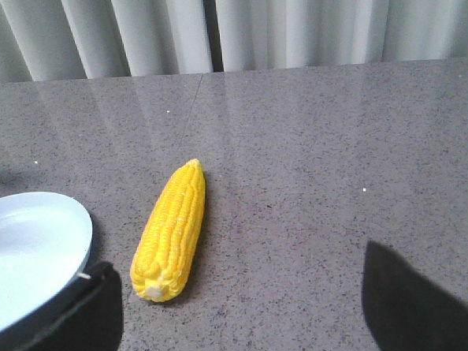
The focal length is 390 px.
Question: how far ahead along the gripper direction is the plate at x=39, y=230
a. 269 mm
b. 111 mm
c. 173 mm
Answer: a.

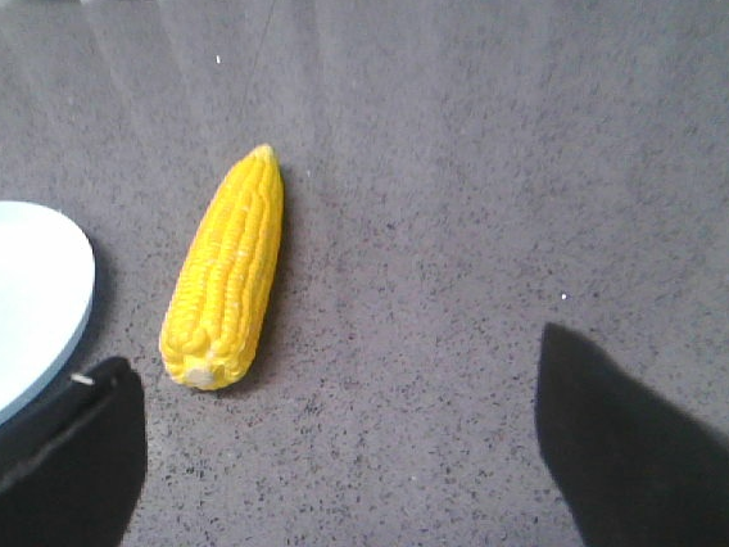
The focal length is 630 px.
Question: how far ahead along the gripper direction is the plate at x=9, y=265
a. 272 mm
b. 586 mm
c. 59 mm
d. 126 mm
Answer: a.

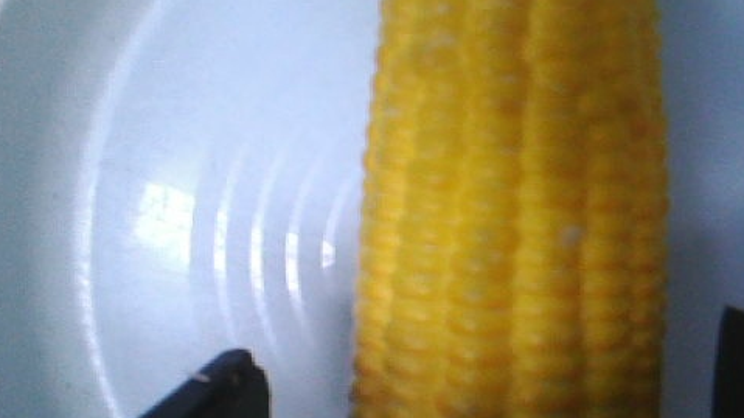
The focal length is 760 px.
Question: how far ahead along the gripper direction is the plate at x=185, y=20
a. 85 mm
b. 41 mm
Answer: b.

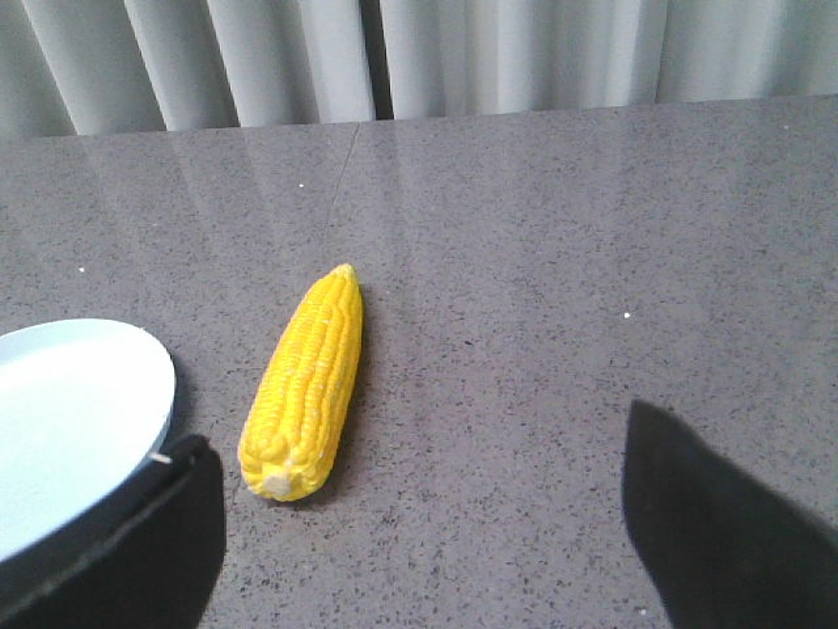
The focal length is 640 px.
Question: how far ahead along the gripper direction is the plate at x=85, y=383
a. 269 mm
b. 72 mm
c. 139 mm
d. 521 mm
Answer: a.

